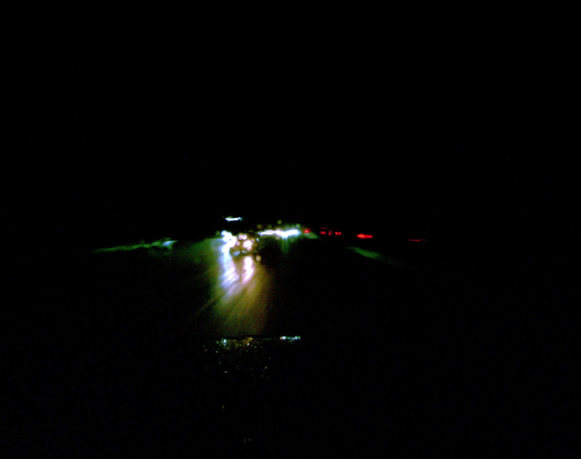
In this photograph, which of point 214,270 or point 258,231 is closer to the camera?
point 214,270

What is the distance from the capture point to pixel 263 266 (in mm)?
9622

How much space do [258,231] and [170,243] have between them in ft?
59.1

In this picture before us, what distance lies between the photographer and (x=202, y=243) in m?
29.1

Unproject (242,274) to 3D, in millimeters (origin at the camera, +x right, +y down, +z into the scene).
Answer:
(-1935, 1674, 8004)

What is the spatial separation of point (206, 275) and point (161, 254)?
11.4 meters

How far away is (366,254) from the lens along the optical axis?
8.93 m

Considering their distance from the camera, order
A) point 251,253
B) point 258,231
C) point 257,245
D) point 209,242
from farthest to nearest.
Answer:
point 258,231, point 209,242, point 257,245, point 251,253

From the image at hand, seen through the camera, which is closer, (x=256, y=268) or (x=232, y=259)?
(x=256, y=268)

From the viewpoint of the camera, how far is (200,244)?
2805cm

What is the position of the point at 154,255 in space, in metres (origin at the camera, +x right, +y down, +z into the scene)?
(-10.94, 1.86, 16.30)

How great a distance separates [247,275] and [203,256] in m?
7.82

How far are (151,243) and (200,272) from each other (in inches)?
521

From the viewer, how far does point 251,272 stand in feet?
27.3

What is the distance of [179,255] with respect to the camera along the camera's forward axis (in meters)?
15.0

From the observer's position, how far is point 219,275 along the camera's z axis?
7.80 metres

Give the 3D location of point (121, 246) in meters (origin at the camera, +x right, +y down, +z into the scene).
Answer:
(-12.71, 1.08, 15.21)

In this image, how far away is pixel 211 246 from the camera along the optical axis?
2324cm

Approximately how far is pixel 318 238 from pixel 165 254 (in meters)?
16.6

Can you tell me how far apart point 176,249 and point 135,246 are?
453 cm

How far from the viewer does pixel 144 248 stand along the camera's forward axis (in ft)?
57.1

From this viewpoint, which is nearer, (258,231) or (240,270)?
(240,270)

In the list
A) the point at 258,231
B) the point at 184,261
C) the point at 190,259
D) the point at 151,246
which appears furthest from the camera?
the point at 258,231
